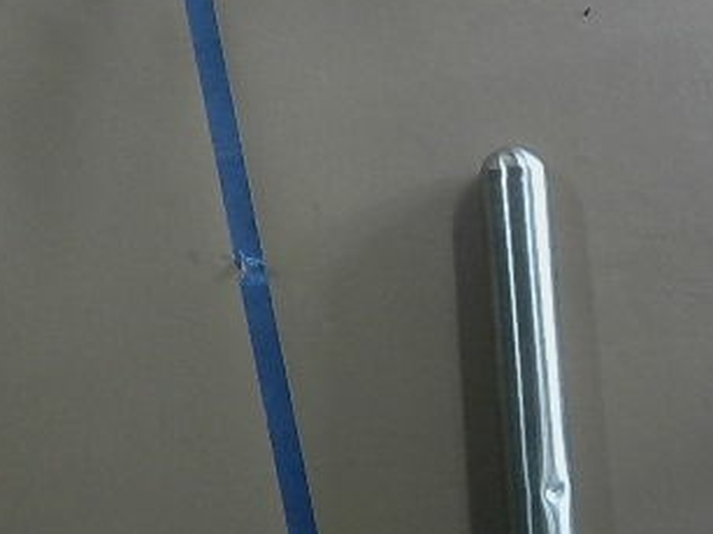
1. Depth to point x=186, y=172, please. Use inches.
15.4in
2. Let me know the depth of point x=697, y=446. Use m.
0.382m
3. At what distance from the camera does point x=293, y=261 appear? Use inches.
15.3in
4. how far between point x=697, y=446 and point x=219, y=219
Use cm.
19.0cm
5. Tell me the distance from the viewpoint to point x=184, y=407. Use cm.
39.1cm
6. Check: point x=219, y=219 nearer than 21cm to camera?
No
